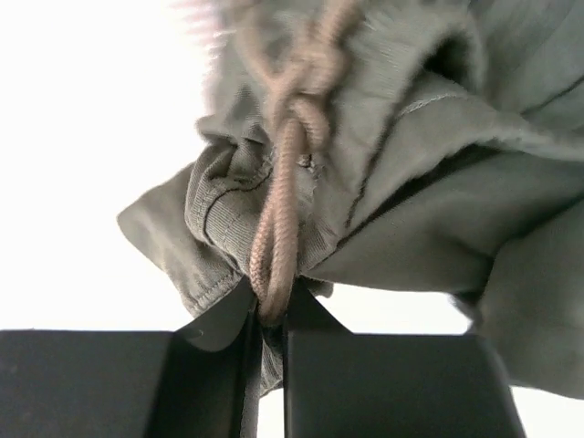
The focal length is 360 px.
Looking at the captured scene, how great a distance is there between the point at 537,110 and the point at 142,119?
0.288 meters

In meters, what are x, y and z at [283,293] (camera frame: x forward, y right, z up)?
(0.100, -0.003, -0.019)

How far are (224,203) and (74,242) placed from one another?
14.61 inches

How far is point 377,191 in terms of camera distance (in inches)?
4.92

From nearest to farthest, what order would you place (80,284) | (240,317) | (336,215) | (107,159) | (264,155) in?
(240,317)
(336,215)
(264,155)
(107,159)
(80,284)

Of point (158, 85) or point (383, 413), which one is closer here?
point (383, 413)

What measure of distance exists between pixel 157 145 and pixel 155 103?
0.182 ft

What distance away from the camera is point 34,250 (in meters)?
0.397

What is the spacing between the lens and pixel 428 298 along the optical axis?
0.825 feet

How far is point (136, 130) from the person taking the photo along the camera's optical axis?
317 mm

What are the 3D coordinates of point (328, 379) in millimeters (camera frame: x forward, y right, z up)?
(31, 3, -13)

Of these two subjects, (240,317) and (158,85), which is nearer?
(240,317)

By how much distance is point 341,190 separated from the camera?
5.03 inches

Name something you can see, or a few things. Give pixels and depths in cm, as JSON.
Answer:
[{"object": "shorts", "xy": [411, 210], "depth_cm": 14.2}]

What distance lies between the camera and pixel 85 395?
0.097ft

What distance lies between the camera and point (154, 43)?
0.261m

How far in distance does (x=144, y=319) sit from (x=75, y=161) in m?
0.233

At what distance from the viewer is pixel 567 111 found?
0.159 m
